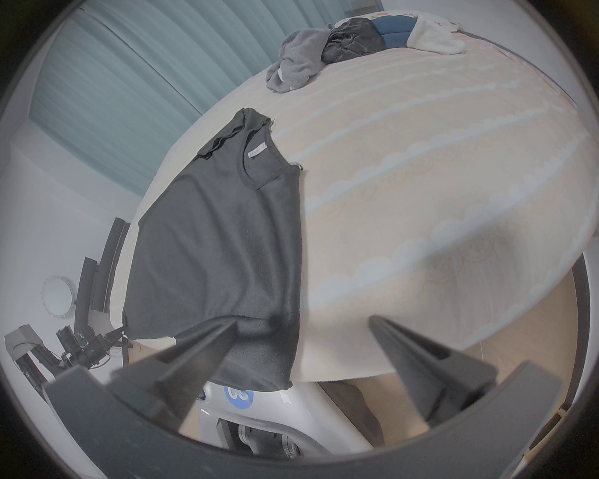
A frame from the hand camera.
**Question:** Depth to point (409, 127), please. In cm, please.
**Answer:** 12

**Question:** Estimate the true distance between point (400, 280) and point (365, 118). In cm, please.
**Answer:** 18

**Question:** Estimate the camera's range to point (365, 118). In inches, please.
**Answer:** 6

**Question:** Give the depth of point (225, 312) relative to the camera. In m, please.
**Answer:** 0.13

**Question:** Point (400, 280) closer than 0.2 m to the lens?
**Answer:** yes

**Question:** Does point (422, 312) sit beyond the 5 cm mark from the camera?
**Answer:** yes

